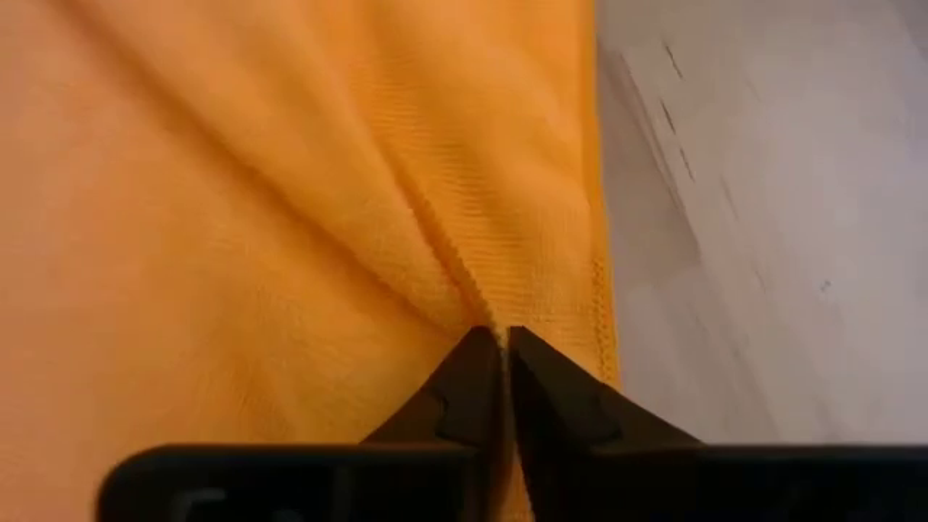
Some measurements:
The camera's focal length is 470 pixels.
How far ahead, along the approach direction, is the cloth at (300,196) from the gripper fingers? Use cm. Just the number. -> 1.9
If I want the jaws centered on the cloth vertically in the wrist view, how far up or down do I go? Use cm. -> 3.1 up
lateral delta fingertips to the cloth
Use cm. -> 5.0 to the left
